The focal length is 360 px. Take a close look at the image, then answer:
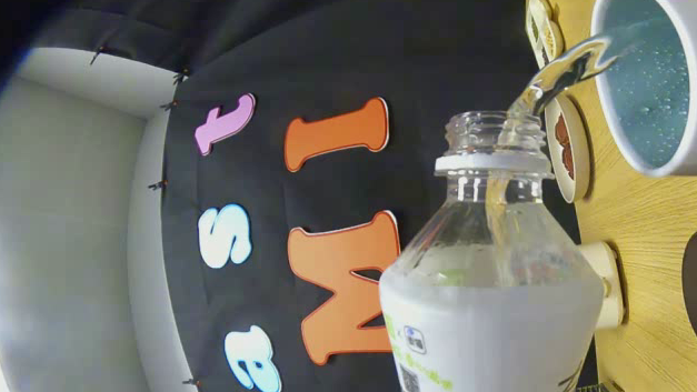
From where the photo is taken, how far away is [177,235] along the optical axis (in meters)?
1.320

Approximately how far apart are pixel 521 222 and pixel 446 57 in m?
0.920

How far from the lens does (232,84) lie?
130.8 cm

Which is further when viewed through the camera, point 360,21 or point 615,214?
point 360,21

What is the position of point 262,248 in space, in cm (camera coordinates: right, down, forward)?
(-25.0, 15.4, 102.1)

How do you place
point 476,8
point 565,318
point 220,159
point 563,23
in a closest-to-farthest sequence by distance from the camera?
point 565,318 → point 563,23 → point 476,8 → point 220,159

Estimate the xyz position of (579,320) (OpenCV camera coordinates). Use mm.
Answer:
(50, 31, 63)

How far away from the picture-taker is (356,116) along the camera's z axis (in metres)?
0.950

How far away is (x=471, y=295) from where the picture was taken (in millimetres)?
67

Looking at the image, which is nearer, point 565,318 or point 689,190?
point 565,318

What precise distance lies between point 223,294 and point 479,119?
1.163m

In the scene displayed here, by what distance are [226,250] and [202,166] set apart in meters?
0.391

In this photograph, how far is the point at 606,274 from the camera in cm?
32.2

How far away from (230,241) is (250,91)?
22.83 inches

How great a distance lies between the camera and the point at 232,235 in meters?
1.105

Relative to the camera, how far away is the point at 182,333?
4.138 ft

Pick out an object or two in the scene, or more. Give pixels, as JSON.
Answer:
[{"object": "cream-coloured knob", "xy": [608, 282]}, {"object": "clear bottle", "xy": [491, 338]}]

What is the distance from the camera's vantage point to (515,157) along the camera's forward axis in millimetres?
84
